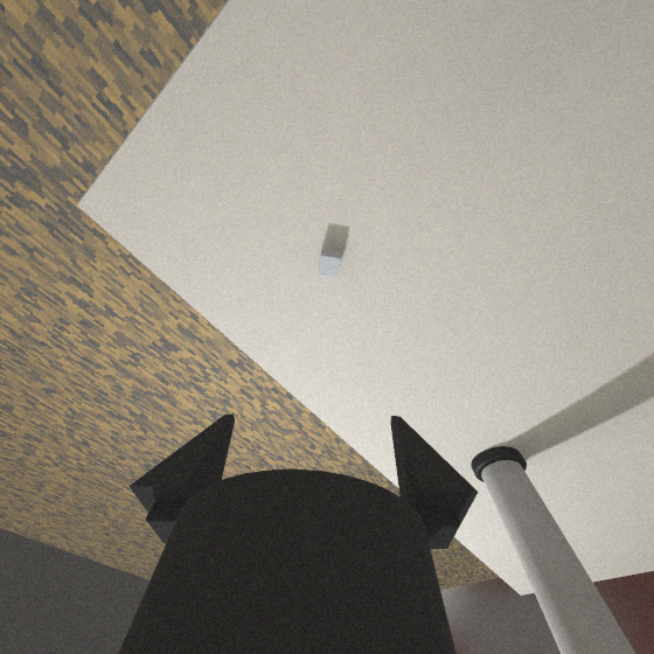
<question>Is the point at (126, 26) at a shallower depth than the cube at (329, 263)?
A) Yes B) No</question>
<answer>B) No</answer>
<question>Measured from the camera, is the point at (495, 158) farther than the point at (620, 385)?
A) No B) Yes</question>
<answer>A) No</answer>
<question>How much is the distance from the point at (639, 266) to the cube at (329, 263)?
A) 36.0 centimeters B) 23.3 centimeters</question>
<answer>A) 36.0 centimeters</answer>
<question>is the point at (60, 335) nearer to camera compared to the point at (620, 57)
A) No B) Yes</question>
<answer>A) No</answer>
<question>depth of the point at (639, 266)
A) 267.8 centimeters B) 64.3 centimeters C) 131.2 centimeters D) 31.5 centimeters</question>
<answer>D) 31.5 centimeters</answer>
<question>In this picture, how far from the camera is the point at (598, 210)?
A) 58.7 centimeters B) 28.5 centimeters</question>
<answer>B) 28.5 centimeters</answer>
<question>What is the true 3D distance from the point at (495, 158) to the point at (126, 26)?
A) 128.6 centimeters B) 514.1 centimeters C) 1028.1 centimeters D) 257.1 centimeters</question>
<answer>A) 128.6 centimeters</answer>
